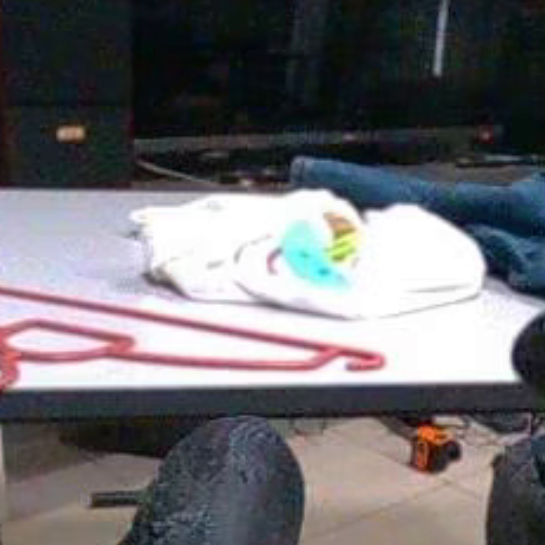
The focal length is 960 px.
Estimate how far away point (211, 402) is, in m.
0.526
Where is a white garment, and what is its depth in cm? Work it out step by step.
Position in the image: (300, 253)
Edges: (136, 229), (484, 273)
Size in the image = √((484 − 136)² + (273 − 229)²) = 351 px
True size ≈ 27.0 cm
Distance from the camera = focal length × true size ÷ size in the image = 960 × 27.0 ÷ 351 = 73.8 cm
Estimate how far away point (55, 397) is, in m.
0.513
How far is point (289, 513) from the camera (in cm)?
9.7
